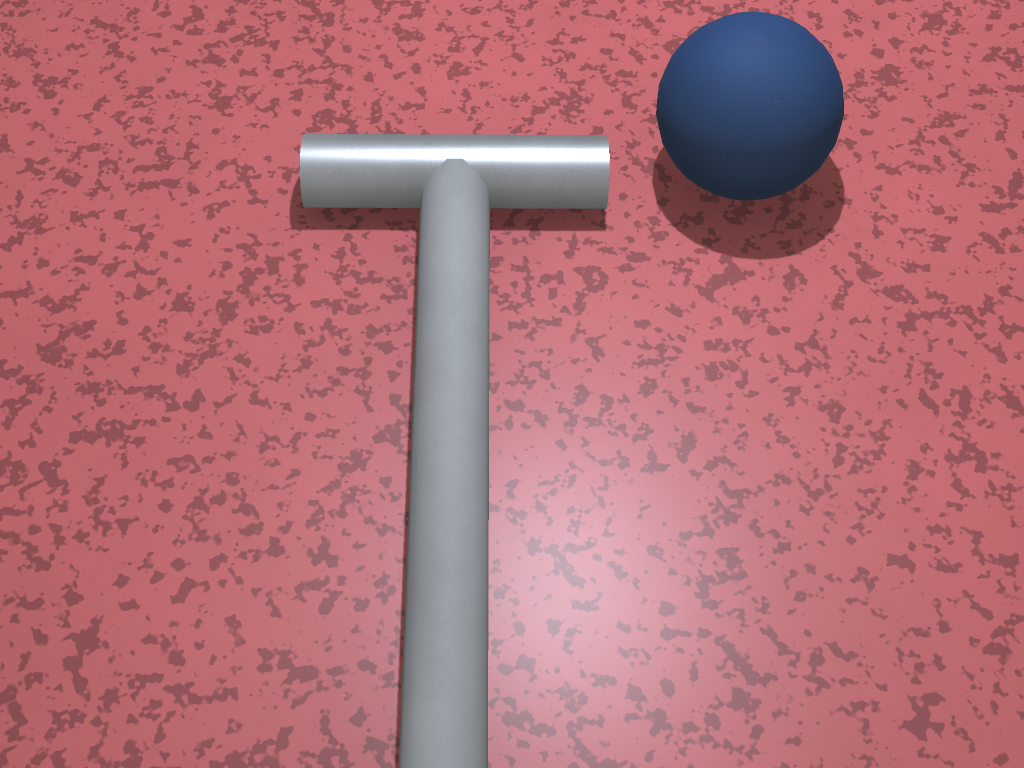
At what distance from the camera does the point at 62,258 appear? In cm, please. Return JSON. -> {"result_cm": 56.3}
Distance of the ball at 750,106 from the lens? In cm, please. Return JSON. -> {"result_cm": 53.2}
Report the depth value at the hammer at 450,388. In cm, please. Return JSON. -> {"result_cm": 50.1}
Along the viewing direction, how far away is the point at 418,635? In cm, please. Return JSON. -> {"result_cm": 45.3}
